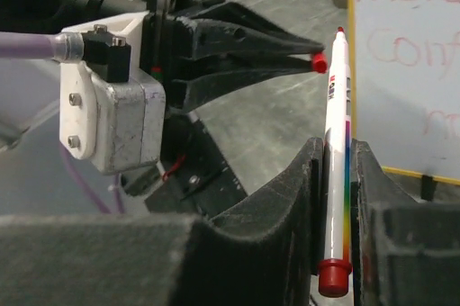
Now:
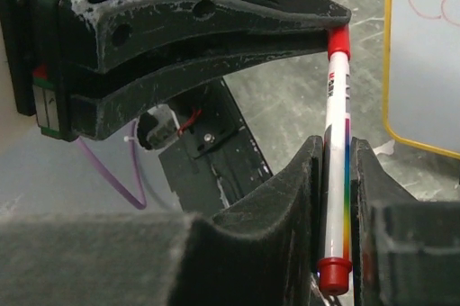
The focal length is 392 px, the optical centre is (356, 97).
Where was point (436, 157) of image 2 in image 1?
[399, 178]
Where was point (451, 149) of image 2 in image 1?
[412, 169]
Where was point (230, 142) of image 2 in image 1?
[215, 183]
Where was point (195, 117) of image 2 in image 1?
[180, 162]
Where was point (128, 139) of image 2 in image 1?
[112, 187]
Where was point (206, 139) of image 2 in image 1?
[191, 180]
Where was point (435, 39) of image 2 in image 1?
[391, 77]
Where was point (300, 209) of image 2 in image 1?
on the gripper
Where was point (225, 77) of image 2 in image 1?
[206, 125]
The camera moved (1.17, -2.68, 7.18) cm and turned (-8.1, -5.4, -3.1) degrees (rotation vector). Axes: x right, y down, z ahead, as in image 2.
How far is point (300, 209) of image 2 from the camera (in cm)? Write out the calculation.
In image 1: it moves with the camera, so can't triangulate
Estimated depth ≈ 8.7 cm
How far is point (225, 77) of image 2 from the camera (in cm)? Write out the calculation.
In image 1: (206, 125)
Lens distortion: small
With the camera's turn undone = (206, 125) rotated by (8.1, 5.4, 3.1) degrees = (247, 63)
Parallax in x = 247 − 225 = 22 px
Pixels from centre = 247 − 356 = -109 px
Depth = (focal length × move right − pixels from centre × move ahead) ÷ parallax = (392 × 1.17 − (-109) × 7.18) ÷ 22 = (458.64 − (-782.62)) ÷ 22 = 1241.26 ÷ 22 = 56.4 cm
